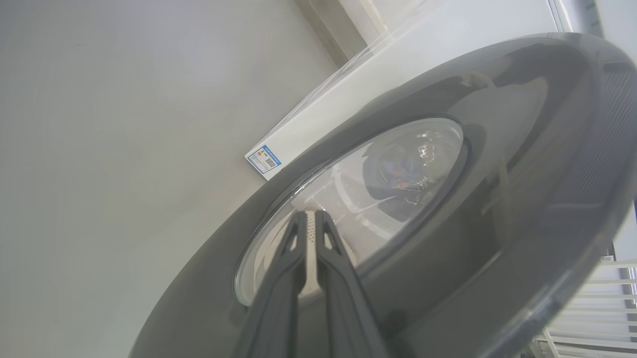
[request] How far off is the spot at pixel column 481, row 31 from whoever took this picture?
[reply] about 13.0 inches
